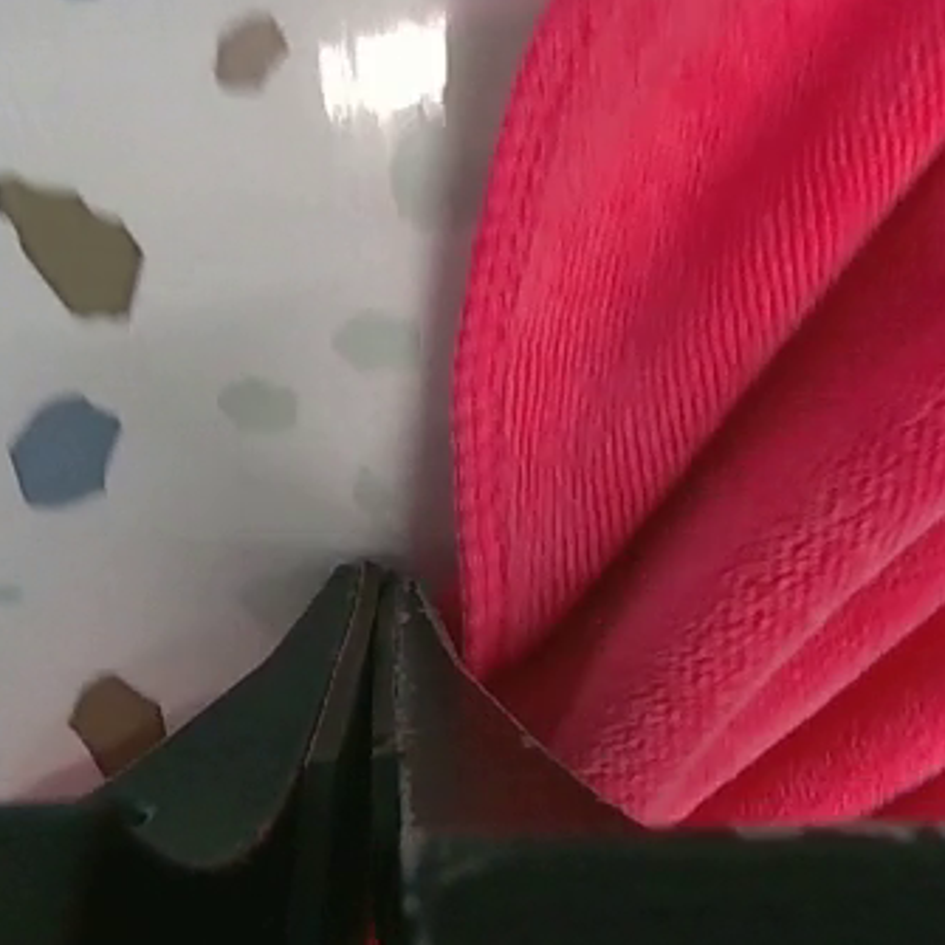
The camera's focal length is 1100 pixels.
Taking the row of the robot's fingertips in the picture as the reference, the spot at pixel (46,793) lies below it.
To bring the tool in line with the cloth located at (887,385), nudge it right.
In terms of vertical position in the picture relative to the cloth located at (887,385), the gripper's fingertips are further down.
